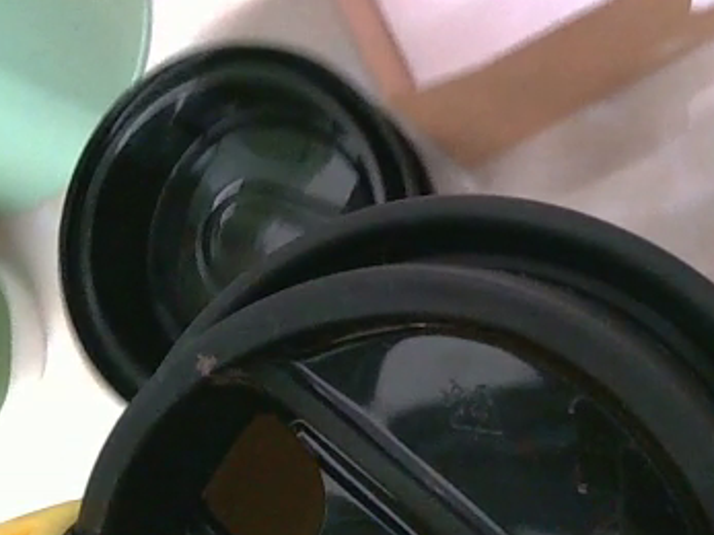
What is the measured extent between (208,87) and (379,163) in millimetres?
44

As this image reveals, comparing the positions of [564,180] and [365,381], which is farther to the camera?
[564,180]

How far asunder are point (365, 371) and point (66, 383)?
7.19 inches

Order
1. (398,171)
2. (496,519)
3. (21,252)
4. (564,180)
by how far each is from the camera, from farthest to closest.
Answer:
(21,252) → (564,180) → (398,171) → (496,519)

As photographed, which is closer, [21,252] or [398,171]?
[398,171]

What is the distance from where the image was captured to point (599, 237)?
3.24 inches

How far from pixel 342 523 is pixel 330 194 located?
0.367ft

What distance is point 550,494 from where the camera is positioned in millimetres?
72

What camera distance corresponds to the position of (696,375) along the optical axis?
74 mm

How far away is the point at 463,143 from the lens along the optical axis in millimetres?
193

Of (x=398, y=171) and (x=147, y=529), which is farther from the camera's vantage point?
(x=398, y=171)

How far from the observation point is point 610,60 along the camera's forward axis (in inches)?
7.15

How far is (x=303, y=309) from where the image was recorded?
0.265ft

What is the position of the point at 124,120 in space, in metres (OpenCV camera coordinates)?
(-0.053, -0.034, 0.192)

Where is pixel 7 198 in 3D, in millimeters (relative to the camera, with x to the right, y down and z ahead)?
(-101, -20, 249)

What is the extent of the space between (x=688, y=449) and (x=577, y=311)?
15mm

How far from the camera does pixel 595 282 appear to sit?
0.082m

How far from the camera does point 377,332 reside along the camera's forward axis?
8.0 cm

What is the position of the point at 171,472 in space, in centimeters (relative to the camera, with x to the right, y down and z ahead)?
(-1.9, 2.1, 8.7)

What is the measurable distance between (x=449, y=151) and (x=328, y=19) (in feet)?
0.192

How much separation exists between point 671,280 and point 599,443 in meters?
0.019

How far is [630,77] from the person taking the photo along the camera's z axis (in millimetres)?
190

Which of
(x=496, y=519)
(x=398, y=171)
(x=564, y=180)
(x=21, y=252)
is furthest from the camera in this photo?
(x=21, y=252)
